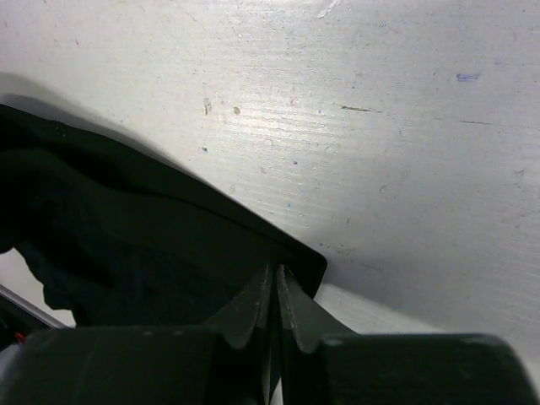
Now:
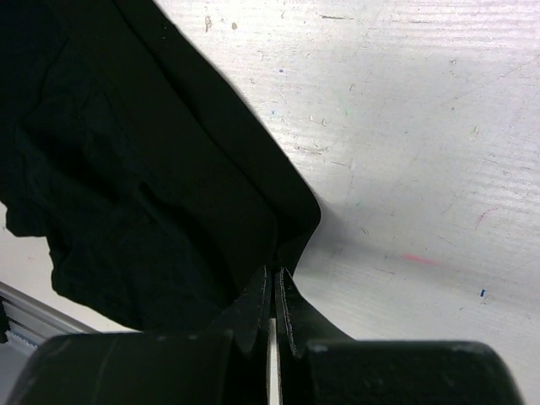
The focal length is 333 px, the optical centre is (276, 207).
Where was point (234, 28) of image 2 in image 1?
[236, 112]
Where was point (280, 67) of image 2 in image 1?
[294, 158]
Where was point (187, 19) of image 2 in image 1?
[184, 100]
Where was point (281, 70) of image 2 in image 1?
[295, 162]
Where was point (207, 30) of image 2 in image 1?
[206, 113]
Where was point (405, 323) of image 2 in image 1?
out of view
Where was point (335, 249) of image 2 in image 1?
hidden
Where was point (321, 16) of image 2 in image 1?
[341, 106]
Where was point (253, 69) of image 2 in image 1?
[262, 158]
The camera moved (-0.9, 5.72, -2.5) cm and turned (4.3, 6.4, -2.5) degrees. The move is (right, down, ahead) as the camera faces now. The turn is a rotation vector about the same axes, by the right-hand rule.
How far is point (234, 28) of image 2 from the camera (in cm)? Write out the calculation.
Match in image 1: (236, 112)
Lens distortion: small
Corrected for the turn = (236, 112) rotated by (-4.3, -6.4, 2.5) degrees = (202, 135)
Parallax in y = 135 - 28 = 107 px
Pixels from centre = 135 - 207 = -72 px
Depth = (focal length * move down - pixels from centre * move ahead) / parallax = (333 * 5.72 - (-72) * (-2.5)) / 107 = (1904.76 - 180) / 107 = 1724.76 / 107 = 16.1 cm
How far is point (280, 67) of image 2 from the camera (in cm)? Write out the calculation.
Match in image 1: (294, 158)
Lens distortion: small
Corrected for the turn = (294, 158) rotated by (-4.3, -6.4, 2.5) degrees = (258, 183)
Parallax in y = 183 - 67 = 116 px
Pixels from centre = 183 - 207 = -24 px
Depth = (focal length * move down - pixels from centre * move ahead) / parallax = (333 * 5.72 - (-24) * (-2.5)) / 116 = (1904.76 - 60) / 116 = 1844.76 / 116 = 15.9 cm
